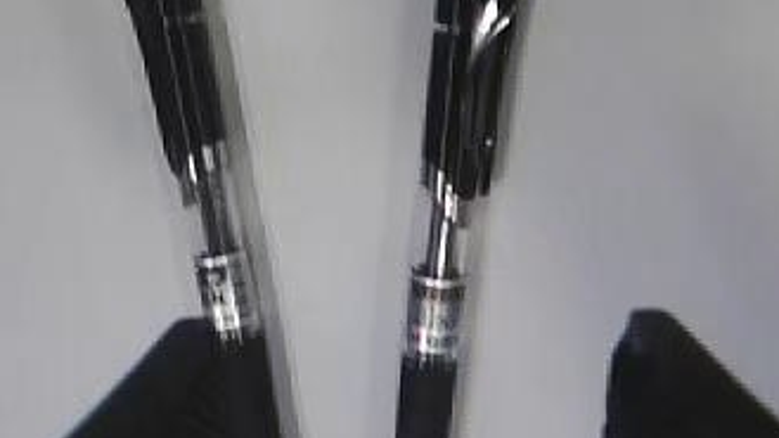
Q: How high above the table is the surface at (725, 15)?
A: About 0.0 centimeters
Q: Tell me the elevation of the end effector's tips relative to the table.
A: About 11.4 centimeters
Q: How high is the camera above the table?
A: About 22.4 centimeters
